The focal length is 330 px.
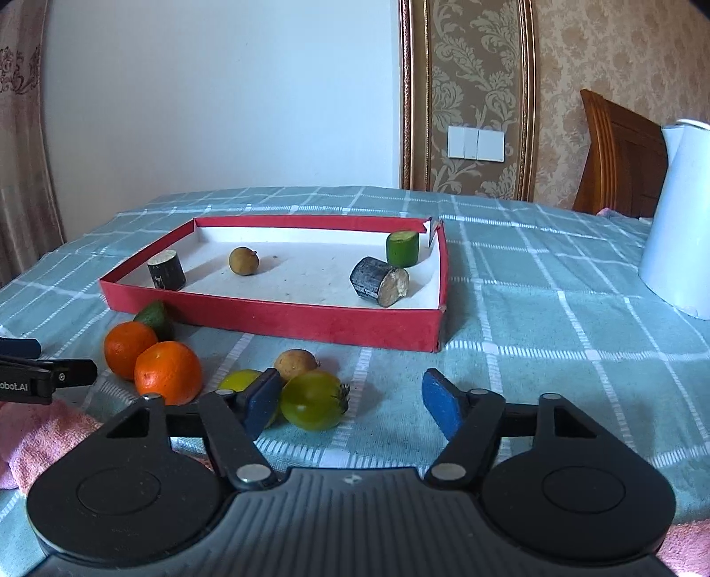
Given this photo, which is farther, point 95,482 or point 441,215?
point 441,215

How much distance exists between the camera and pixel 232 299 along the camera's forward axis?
22.6 cm

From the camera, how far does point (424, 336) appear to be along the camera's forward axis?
0.710 feet

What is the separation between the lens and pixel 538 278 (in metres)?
0.318

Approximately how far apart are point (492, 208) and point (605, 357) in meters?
0.403

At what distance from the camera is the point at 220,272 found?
33.4 cm

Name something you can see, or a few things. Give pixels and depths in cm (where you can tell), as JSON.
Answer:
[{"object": "small brown fruit", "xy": [294, 362], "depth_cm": 18.9}, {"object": "green tomato", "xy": [314, 400], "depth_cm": 15.6}, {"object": "white kettle", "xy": [683, 222]}]

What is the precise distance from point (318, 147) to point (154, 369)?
33.28 inches

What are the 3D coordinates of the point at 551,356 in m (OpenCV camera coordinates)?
(0.149, 0.045, 0.213)

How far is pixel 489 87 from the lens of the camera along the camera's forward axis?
0.725m

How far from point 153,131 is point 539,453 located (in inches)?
44.57

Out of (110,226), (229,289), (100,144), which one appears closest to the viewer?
(229,289)

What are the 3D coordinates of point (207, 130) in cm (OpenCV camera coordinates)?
(-42.8, -48.7, 82.5)

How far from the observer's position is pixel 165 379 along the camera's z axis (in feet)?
0.542

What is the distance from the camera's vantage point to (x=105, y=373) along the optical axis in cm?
19.4

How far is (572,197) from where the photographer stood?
3.080ft

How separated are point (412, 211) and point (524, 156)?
58.5cm

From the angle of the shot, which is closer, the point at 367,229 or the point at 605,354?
the point at 605,354
